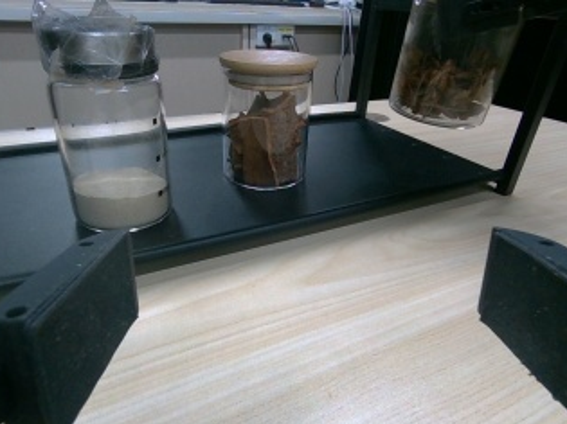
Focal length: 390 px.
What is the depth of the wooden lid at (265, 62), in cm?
25.5
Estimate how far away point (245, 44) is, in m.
1.595
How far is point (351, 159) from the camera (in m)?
0.349
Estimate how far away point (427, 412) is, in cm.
14.6
